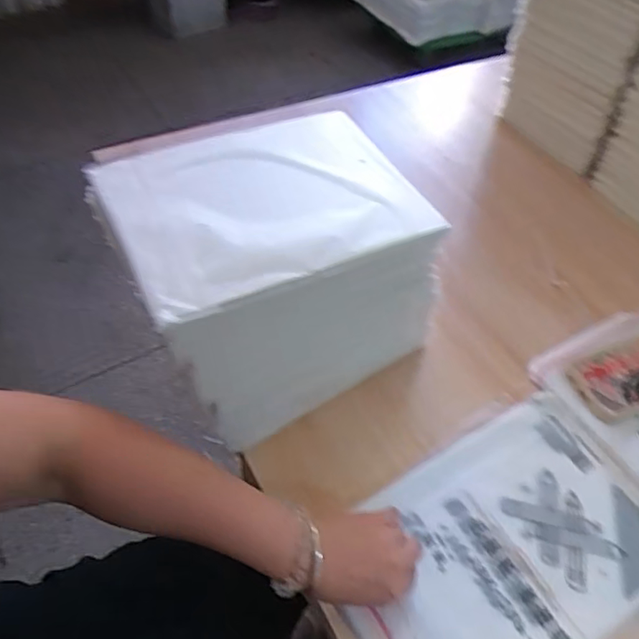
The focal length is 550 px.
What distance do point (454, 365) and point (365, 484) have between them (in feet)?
0.673

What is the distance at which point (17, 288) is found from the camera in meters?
1.473

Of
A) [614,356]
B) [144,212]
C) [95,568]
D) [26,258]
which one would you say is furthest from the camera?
[26,258]

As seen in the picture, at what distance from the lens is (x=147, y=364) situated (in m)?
1.528

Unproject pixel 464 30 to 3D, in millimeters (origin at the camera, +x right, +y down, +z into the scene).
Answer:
(671, -1340, 2566)

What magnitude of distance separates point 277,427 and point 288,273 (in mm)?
200

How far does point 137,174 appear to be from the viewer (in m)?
0.456

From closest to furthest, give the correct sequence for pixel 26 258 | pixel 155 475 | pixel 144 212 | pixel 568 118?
pixel 155 475 < pixel 144 212 < pixel 568 118 < pixel 26 258

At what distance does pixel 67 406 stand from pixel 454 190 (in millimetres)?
673

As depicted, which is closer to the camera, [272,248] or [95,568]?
[272,248]

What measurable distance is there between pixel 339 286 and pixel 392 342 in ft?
0.566

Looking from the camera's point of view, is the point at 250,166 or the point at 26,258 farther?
the point at 26,258

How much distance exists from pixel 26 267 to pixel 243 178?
128.5 cm

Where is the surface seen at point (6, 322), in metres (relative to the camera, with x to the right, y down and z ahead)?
(-0.808, 0.008, 1.430)

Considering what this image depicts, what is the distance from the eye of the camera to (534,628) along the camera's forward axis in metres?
0.483

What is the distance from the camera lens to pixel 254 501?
1.346ft

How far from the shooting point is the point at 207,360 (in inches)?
16.94

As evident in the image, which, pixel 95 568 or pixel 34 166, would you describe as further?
pixel 34 166

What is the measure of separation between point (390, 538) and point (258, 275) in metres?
0.239

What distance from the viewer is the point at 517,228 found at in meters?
0.852

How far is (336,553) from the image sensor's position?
43.2 cm

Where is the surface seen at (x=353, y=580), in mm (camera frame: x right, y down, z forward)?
(26, 201, 426)

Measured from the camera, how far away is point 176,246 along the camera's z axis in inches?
16.27
